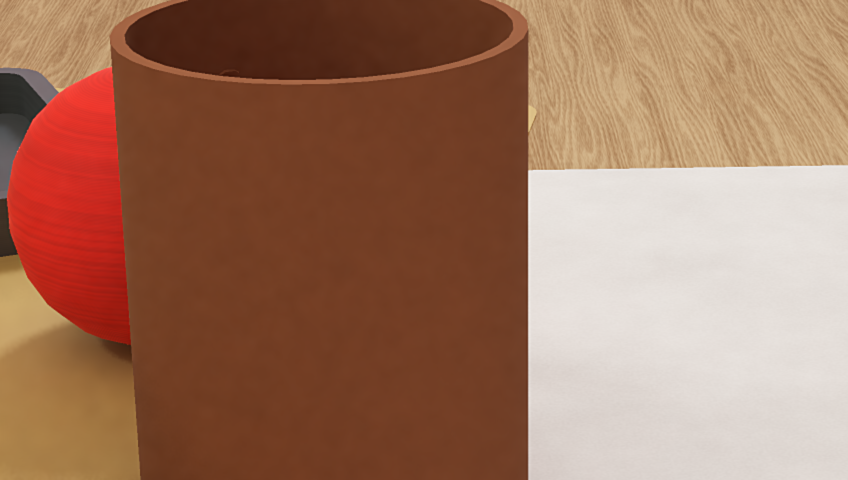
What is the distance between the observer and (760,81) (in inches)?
155.26

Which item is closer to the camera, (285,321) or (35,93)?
(285,321)

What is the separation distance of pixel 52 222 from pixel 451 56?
12.3 centimetres

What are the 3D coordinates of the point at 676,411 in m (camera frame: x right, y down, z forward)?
(0.063, 0.042, 0.526)

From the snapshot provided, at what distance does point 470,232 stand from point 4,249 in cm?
25.4

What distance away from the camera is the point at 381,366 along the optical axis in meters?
0.418

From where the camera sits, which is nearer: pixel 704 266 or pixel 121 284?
pixel 121 284

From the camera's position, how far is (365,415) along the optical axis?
420 millimetres

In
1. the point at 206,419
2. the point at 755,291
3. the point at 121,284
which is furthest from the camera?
the point at 755,291

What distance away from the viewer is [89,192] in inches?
20.74

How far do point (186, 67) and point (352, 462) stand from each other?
0.100m

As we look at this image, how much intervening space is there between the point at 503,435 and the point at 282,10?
0.356ft

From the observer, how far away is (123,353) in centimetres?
56.4

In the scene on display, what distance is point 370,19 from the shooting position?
18.73 inches

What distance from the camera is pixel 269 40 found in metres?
0.476

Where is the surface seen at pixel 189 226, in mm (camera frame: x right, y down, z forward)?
(-46, -3, 414)

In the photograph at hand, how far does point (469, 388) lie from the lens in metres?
0.430
